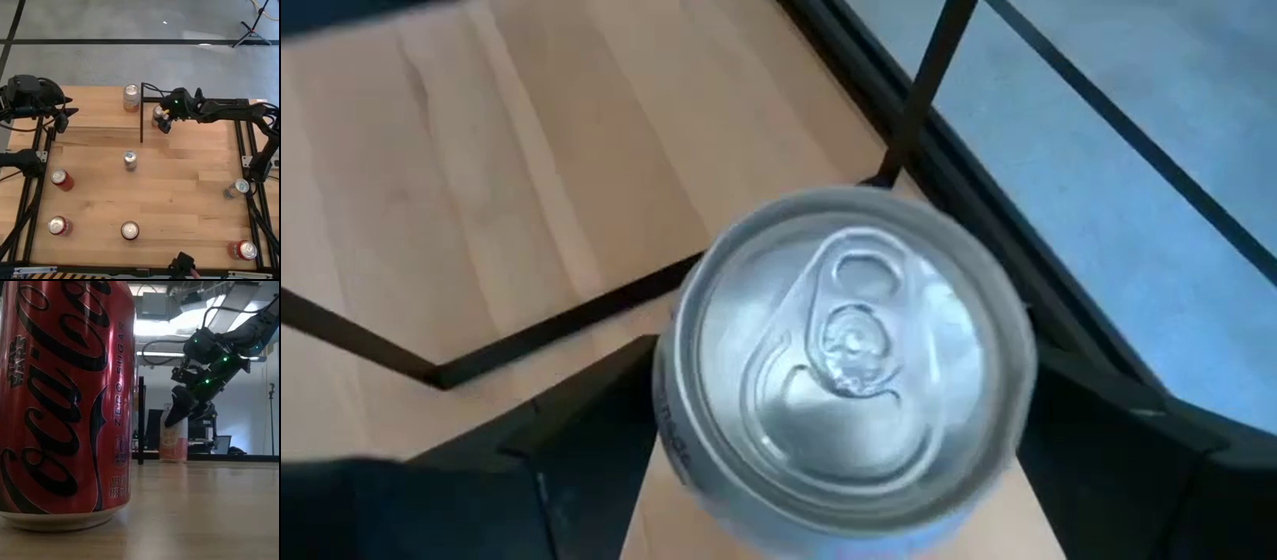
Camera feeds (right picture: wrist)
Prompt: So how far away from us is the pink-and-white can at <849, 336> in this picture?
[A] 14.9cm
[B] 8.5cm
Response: B

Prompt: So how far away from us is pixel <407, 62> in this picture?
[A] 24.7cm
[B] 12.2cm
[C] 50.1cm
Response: A

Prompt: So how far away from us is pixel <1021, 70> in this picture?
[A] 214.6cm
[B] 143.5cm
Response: B

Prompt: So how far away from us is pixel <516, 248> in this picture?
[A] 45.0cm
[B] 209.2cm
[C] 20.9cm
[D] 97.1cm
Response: C

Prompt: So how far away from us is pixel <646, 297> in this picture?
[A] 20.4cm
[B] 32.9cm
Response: A

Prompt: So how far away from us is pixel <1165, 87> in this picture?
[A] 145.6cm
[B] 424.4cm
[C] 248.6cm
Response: A

